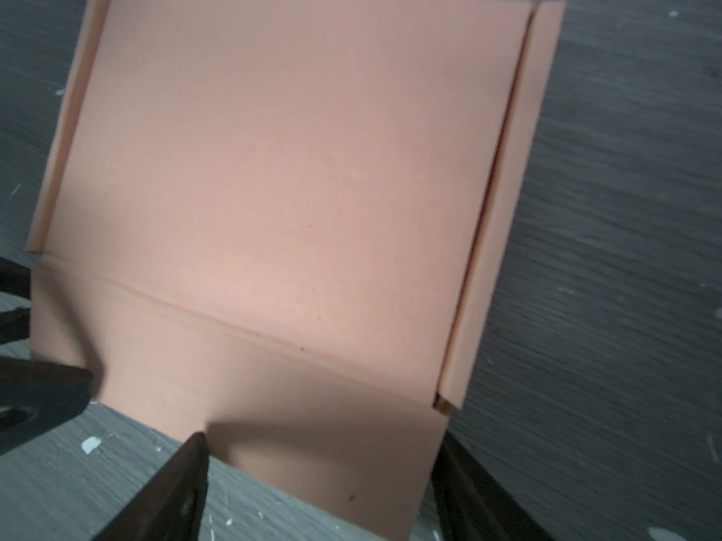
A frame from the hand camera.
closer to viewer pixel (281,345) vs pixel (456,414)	Pixel (281,345)
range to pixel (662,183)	119 mm
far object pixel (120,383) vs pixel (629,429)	Pixel (629,429)
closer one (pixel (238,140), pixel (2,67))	Pixel (238,140)
